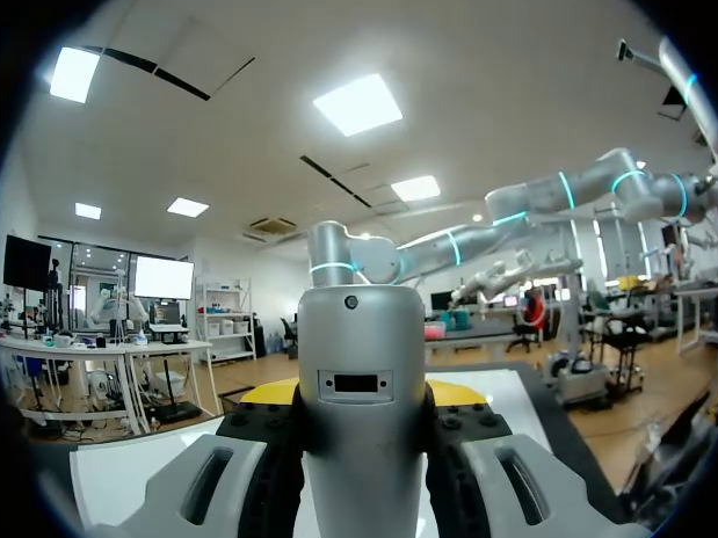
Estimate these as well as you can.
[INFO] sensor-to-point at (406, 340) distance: 0.08 m
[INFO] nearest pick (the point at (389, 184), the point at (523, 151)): the point at (523, 151)
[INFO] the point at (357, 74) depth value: 1.46 m
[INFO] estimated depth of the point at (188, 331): 1.79 m
